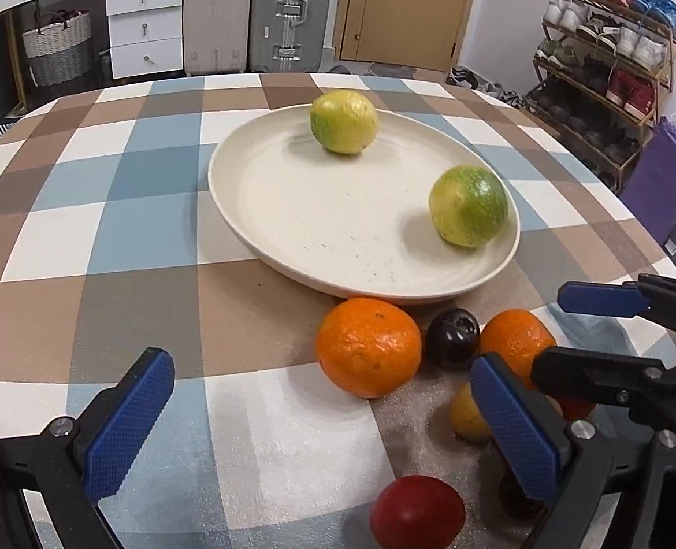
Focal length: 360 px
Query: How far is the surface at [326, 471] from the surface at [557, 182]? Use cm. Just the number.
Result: 39.2
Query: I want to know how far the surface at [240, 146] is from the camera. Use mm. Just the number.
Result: 244
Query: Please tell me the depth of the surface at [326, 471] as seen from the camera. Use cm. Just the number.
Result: 13.4
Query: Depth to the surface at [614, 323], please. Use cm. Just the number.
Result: 21.7
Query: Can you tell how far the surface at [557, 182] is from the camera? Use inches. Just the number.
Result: 13.9
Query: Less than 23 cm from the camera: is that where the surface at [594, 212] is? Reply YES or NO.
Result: NO.
